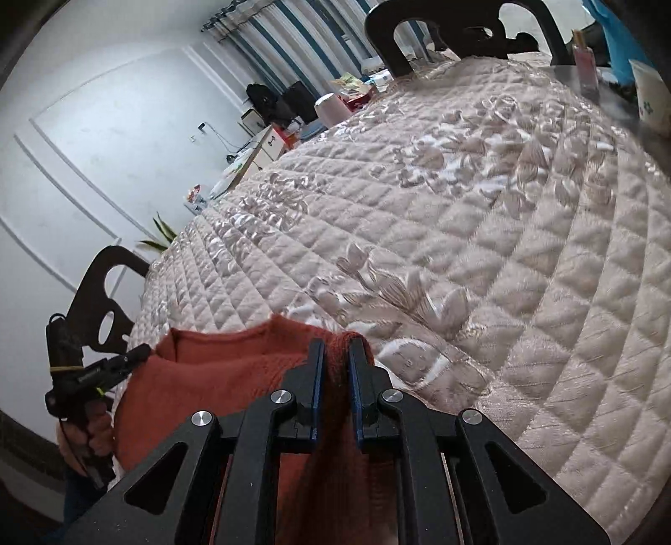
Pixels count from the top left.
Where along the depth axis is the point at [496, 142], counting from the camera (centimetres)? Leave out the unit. 16.6
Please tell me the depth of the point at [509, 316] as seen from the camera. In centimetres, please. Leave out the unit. 10.6
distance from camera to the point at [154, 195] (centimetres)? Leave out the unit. 149.8
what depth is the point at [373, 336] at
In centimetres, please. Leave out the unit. 14.6
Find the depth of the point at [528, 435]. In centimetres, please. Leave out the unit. 7.2
